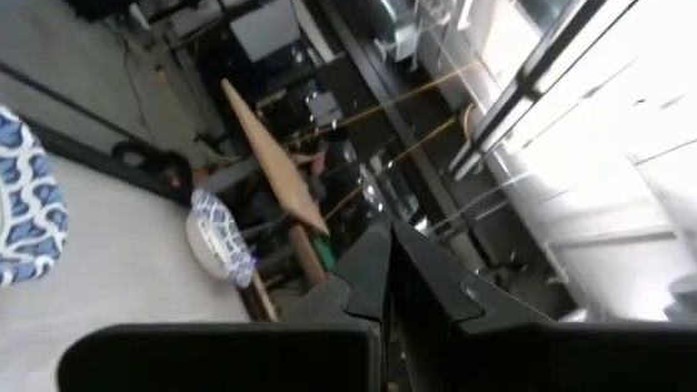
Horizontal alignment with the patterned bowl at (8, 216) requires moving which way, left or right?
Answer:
left
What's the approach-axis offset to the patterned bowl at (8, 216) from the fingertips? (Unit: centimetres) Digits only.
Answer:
19.1
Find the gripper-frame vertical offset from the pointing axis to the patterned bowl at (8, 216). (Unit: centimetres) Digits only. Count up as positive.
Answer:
-8.9
